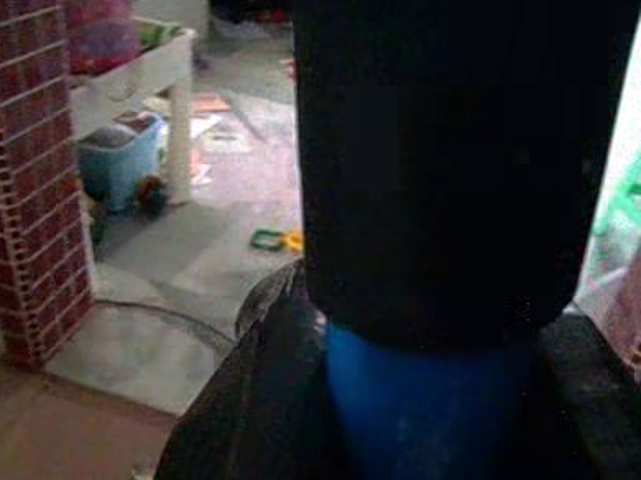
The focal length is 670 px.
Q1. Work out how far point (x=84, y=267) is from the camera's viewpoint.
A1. 1.172 meters

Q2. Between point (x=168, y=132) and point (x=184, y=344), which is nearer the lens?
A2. Point (x=184, y=344)

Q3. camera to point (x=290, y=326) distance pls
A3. 0.071 meters

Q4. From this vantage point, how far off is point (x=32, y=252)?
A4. 1.012 meters

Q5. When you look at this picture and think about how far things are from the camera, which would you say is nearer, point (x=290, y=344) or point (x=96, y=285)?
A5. Point (x=290, y=344)

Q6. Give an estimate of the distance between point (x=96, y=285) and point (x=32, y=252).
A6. 0.304 meters

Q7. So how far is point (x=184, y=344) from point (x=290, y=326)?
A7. 1.158 meters

